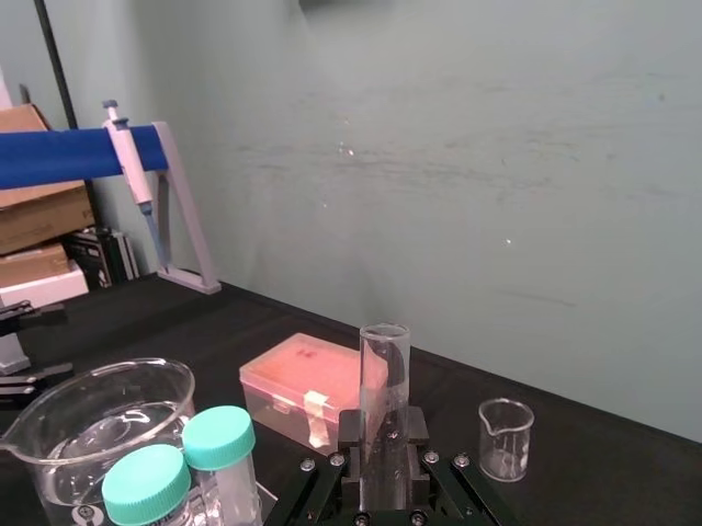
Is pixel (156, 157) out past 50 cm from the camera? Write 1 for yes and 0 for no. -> 1
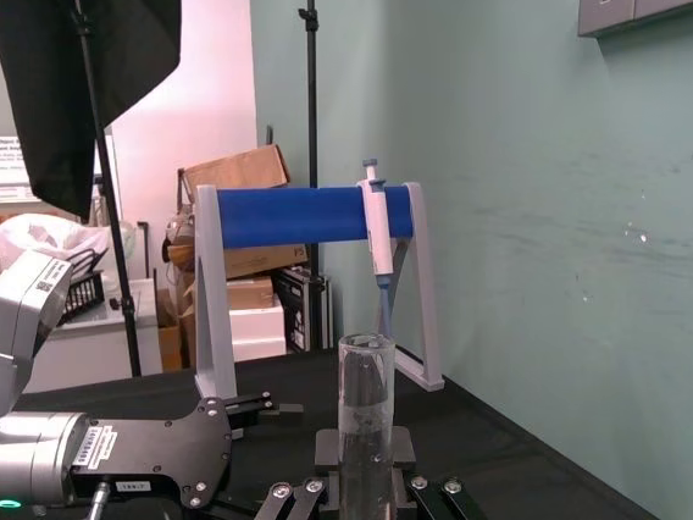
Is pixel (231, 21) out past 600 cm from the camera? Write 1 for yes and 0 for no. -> 0
